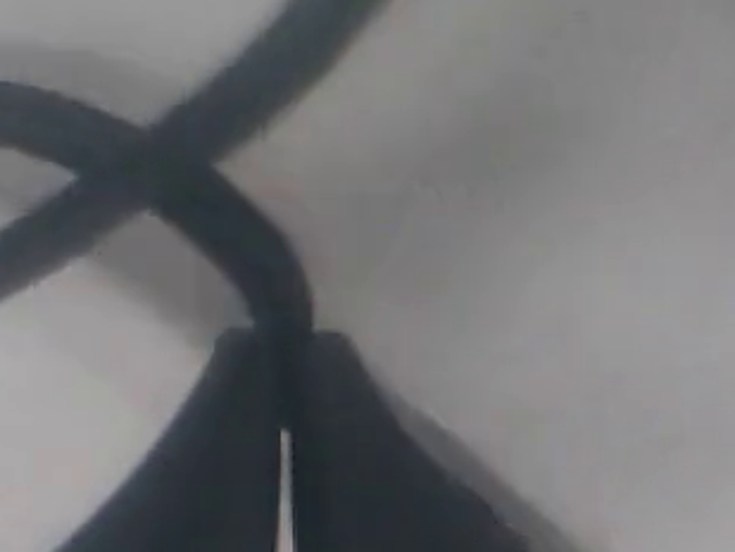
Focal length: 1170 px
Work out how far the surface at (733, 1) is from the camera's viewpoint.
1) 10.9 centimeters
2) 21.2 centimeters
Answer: 1
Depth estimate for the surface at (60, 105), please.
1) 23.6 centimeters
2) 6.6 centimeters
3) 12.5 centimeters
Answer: 3
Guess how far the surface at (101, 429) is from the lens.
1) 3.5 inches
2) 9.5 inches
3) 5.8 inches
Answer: 3
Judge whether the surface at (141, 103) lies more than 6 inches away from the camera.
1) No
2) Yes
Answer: 1
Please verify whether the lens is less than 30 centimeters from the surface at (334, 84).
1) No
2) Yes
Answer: 2
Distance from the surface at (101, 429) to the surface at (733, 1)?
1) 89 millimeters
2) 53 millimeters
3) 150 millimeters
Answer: 1
